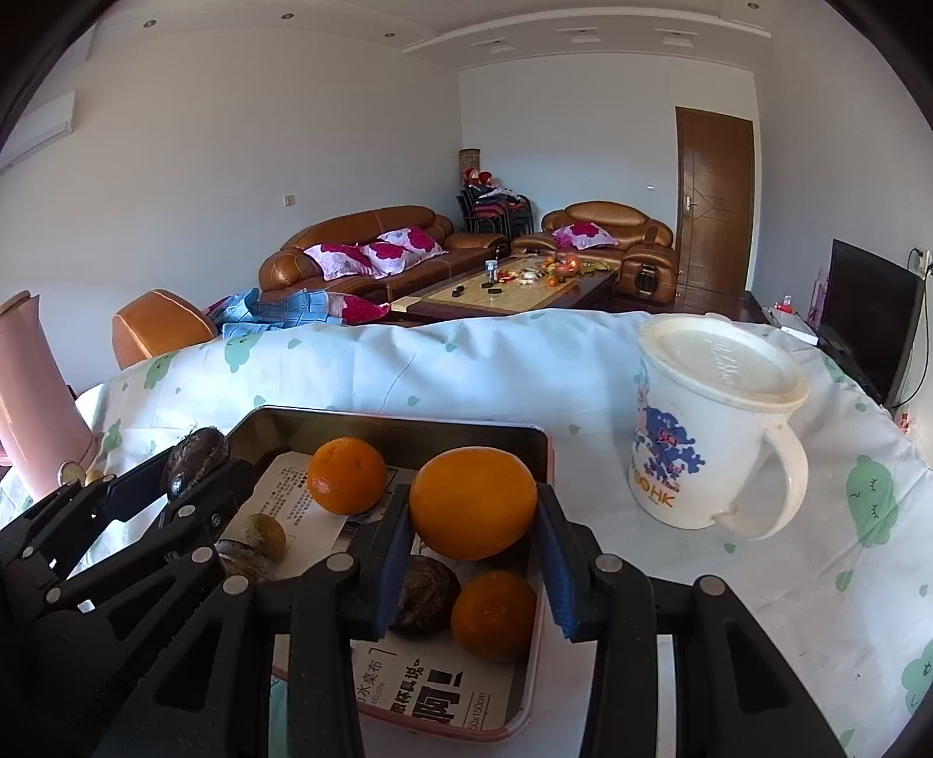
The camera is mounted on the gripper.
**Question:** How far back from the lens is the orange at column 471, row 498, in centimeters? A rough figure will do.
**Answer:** approximately 10 centimeters

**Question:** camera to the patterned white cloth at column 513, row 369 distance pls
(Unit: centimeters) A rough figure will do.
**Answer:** approximately 25 centimeters

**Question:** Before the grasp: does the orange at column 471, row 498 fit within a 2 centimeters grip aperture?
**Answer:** no

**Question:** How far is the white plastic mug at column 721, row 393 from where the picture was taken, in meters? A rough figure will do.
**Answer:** approximately 0.12 meters

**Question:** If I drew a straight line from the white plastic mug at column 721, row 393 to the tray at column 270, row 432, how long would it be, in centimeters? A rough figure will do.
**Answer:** approximately 27 centimeters

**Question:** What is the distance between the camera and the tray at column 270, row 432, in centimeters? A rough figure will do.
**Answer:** approximately 23 centimeters

